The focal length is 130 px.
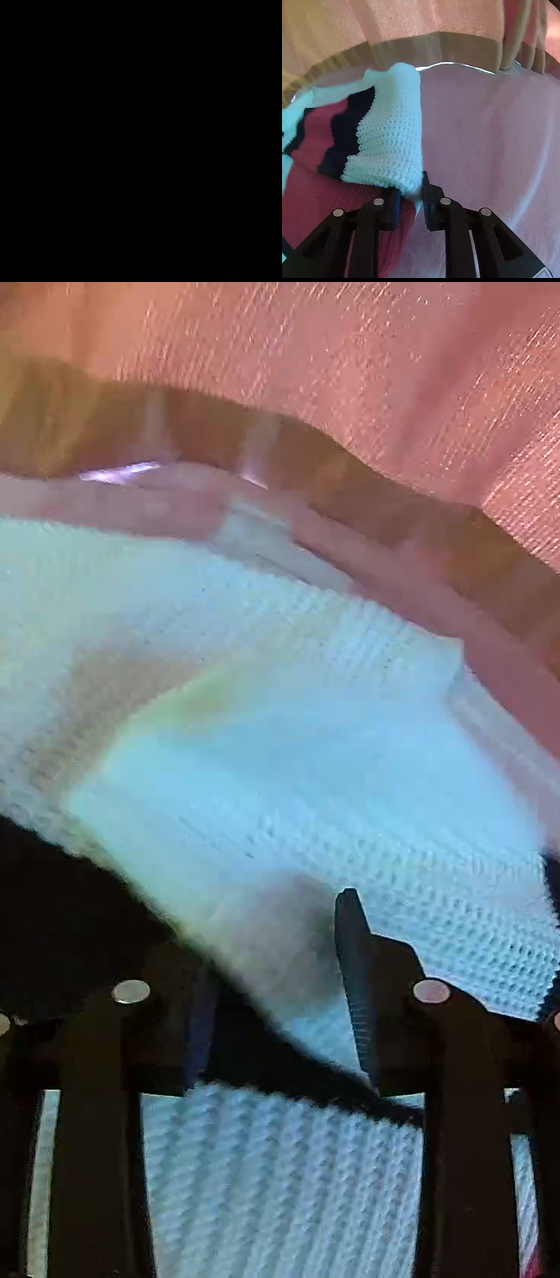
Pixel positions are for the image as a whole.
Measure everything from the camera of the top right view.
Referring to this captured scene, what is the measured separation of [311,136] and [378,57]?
7.77 inches

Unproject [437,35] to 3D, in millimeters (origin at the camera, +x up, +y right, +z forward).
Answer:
(196, 36, 193)

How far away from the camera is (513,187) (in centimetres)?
10.8

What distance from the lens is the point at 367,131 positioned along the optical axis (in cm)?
12.3

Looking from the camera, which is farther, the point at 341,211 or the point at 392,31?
the point at 392,31

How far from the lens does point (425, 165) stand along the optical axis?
13.7 cm

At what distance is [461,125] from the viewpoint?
0.522 feet

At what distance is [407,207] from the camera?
95 millimetres

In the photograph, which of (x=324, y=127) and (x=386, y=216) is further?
(x=324, y=127)

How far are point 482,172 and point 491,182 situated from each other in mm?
14

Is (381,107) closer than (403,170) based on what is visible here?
No

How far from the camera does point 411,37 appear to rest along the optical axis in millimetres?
193

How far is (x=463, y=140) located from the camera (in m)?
0.148

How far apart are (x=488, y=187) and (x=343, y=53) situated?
40.9cm

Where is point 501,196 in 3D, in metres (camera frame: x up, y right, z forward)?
(-0.056, 0.082, 0.106)

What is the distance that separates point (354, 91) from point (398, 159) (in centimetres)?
21.5

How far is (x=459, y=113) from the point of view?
0.170 m

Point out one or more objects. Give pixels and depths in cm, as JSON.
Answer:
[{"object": "sweater", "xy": [389, 136], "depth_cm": 11.1}, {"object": "pink cloth", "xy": [496, 139], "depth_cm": 14.2}]
